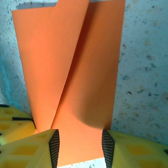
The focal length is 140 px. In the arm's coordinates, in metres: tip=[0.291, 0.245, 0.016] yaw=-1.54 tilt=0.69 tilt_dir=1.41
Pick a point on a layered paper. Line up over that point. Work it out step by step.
Layered paper: at (72, 68)
Spot straight below the gripper: (89, 128)
Gap right in the picture ~ -0.013 m
Gap up in the picture ~ 0.043 m
Picture right, in the arm's axes = (cos(yaw), sin(yaw)) = (cos(-1.54), sin(-1.54)) = (0.031, -1.000)
Picture up, in the arm's axes = (-sin(yaw), cos(yaw)) = (1.000, 0.031)
Move = gap right * picture right + gap up * picture up = -0.013 * (0.031, -1.000) + 0.043 * (1.000, 0.031) = (0.043, 0.014) m
New position = tip + move = (0.291, 0.245) + (0.043, 0.014) = (0.334, 0.259) m
Distance to move = sqrt(0.043**2 + 0.014**2) = 0.045 m
Lined up to begin with (within 0.02 m)? 0.045 >= 0.02, so no
